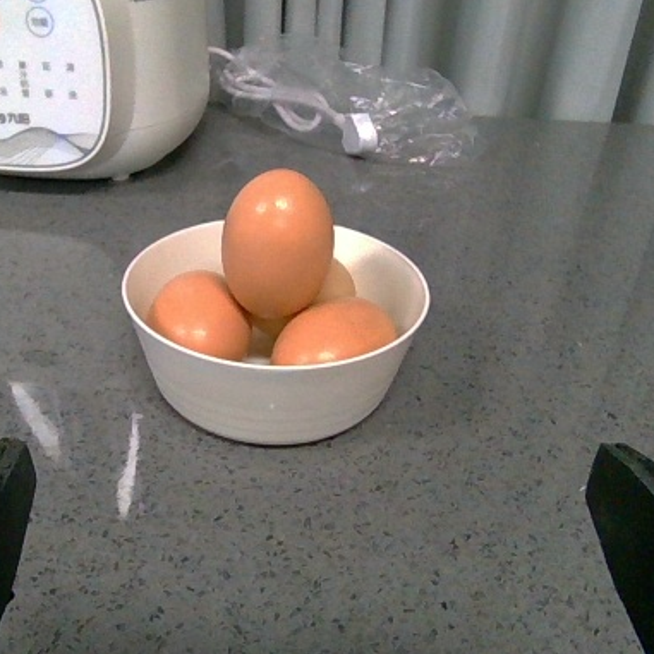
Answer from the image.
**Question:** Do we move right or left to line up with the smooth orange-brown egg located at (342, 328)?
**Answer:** right

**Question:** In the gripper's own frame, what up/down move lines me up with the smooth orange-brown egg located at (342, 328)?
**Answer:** 6.1 cm down

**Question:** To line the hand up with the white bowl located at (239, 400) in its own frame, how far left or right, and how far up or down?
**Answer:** 1.0 cm left, then 7.4 cm down

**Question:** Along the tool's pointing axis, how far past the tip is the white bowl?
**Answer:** 11.0 cm

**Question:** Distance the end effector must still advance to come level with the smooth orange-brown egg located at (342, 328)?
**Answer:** 13.4 cm

